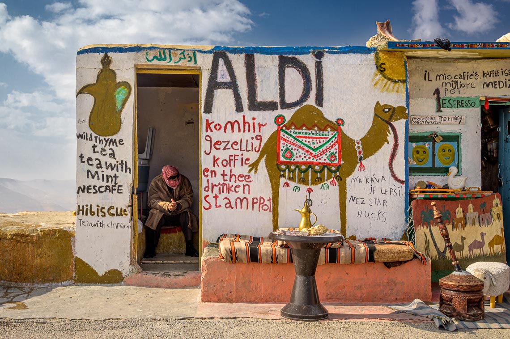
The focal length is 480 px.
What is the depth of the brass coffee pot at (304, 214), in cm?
553.1
